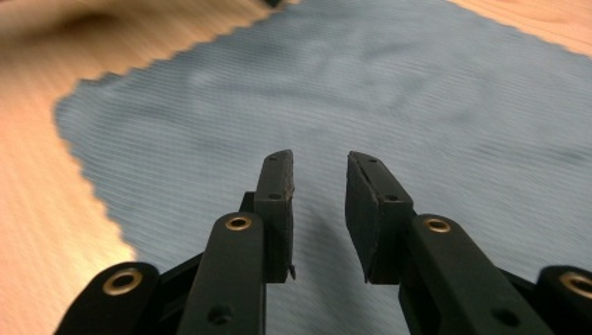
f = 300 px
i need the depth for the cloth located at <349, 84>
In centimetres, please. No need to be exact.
17 cm.

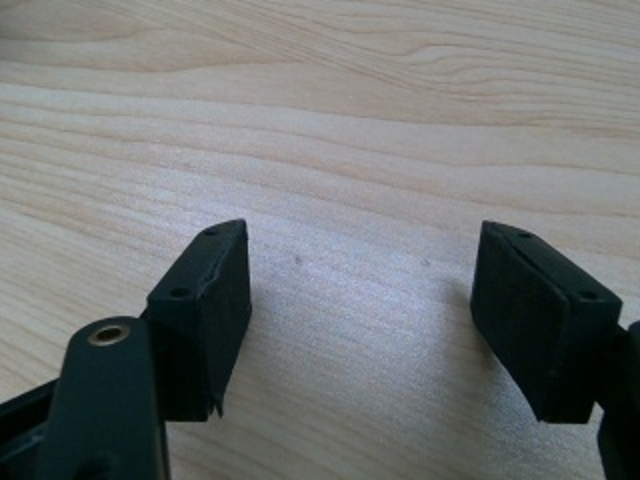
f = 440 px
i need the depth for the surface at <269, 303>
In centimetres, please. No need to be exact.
11 cm.

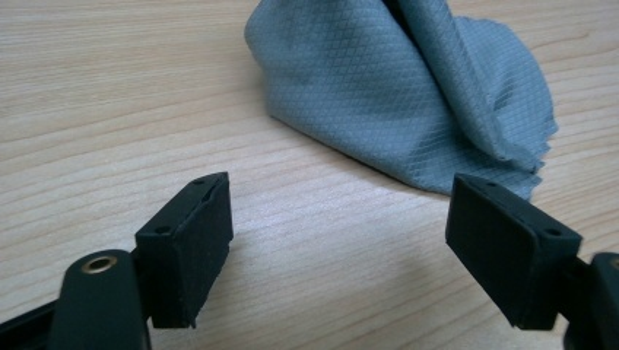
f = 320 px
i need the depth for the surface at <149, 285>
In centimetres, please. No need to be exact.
6 cm.

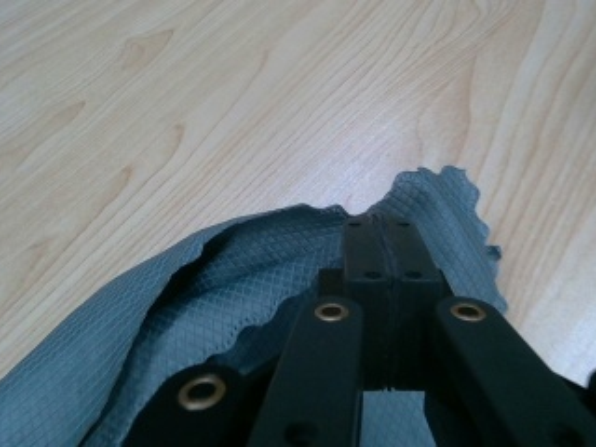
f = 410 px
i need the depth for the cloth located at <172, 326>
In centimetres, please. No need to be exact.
15 cm.

